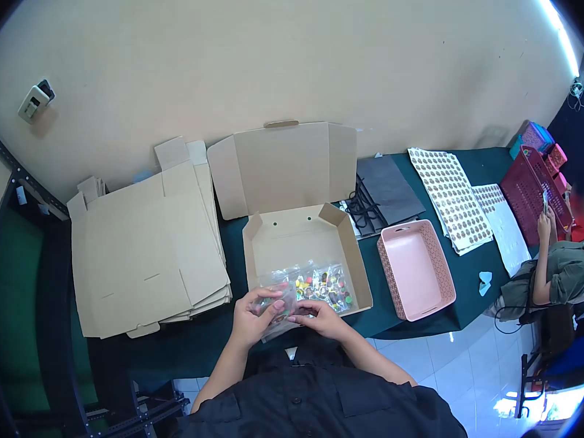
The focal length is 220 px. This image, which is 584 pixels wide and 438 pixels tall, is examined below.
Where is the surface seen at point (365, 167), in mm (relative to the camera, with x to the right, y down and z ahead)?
(299, -211, 864)

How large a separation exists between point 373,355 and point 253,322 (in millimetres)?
249

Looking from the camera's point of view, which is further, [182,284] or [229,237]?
[229,237]

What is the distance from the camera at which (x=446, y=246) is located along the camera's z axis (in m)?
0.72

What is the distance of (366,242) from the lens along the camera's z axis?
29.62 inches

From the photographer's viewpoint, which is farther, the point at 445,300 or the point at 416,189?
the point at 416,189

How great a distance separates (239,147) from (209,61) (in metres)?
0.33

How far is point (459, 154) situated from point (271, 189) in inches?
43.78

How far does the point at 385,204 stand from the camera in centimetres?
78.3

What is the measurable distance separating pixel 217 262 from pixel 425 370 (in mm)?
1658

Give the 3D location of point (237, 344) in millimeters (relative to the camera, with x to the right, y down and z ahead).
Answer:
(-93, 217, 335)

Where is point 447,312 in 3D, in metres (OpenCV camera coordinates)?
(0.561, 0.331, 0.610)

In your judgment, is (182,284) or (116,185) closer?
(182,284)

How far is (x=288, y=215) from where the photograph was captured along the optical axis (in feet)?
2.65

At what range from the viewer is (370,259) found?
0.74 m

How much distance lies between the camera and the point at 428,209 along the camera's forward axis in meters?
0.80

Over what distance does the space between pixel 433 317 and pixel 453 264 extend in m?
0.21

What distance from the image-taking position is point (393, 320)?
0.65m

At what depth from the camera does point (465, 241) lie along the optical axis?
732mm

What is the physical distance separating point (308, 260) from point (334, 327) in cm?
31.7

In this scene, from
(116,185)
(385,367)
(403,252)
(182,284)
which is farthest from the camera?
(403,252)

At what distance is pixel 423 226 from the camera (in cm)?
75.1

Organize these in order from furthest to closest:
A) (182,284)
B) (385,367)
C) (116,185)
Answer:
(116,185), (182,284), (385,367)
